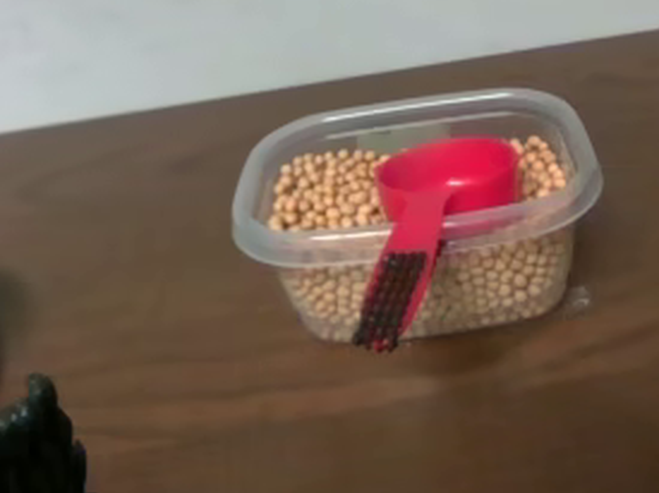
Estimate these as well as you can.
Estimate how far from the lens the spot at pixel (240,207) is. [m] roughly 0.343 metres
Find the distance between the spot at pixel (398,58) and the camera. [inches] roughly 23.9 inches
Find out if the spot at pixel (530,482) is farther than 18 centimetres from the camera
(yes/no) yes
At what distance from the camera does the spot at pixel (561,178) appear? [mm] roughly 344 millimetres
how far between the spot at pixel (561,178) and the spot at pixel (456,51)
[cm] roughly 28.7 centimetres
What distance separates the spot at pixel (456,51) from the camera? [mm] roughly 602 millimetres
